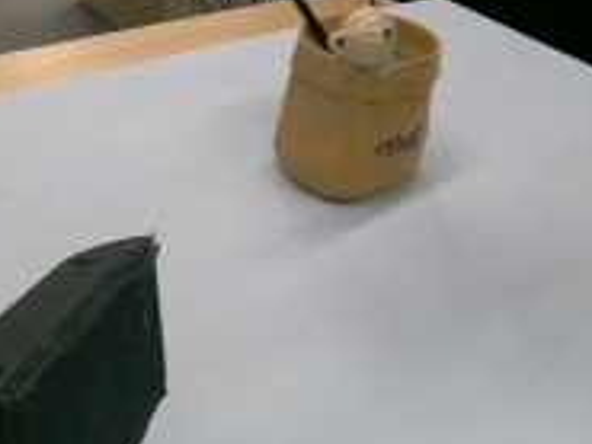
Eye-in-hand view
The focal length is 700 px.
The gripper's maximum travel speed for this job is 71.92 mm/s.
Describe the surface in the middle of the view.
A plain, pale white-grey surface
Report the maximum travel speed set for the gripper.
The maximum travel speed set for the gripper is 71.92 mm/s.
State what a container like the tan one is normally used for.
Holding small items such as pens
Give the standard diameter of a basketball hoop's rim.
A standard basketball rim is 18 inches, or about 46 cm, in diameter.
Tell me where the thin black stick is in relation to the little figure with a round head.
The thin black stick is just to the left of the little figure.
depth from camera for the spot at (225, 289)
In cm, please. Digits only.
31
